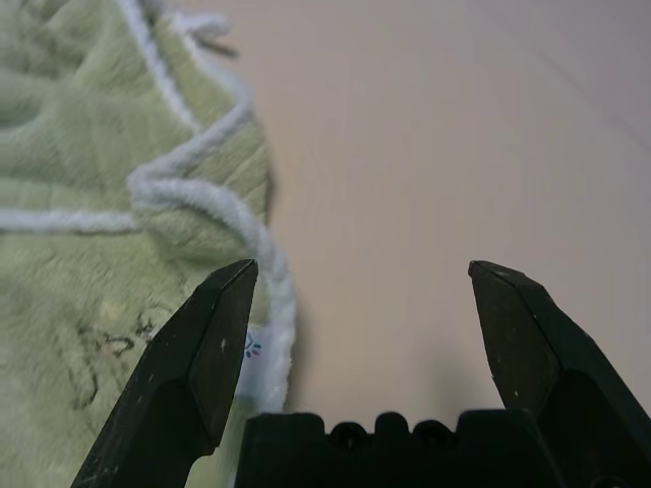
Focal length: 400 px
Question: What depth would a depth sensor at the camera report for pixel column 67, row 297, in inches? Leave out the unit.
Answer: 6.3

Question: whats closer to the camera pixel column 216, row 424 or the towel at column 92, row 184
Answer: pixel column 216, row 424

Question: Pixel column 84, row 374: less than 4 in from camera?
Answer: no

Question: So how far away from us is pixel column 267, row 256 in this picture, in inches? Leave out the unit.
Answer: 5.8

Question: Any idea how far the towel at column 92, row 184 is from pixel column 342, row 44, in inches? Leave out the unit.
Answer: 8.3

